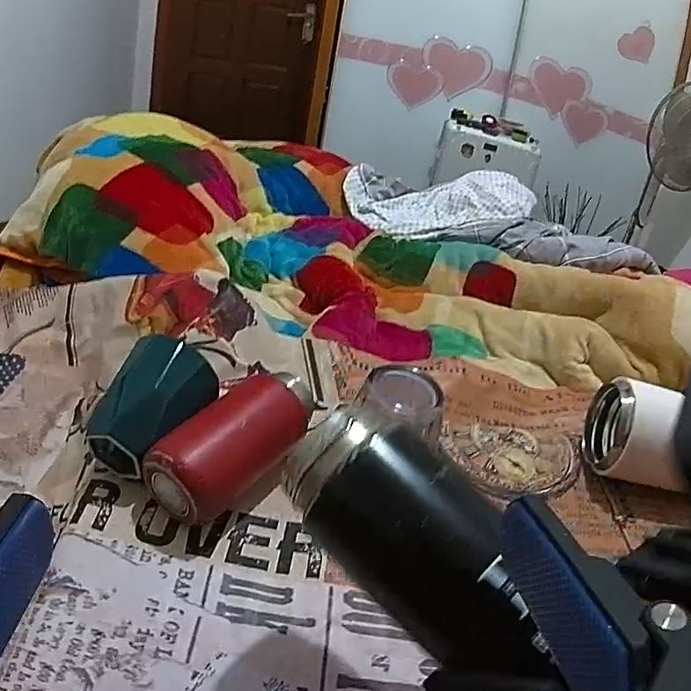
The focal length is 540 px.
Prompt: For grasp planning: is the width of the red bottle less than 3 centimetres?
Response: No

Prompt: Should the red bottle go left or right if it is to be horizontally centred in this photo?
Response: Right

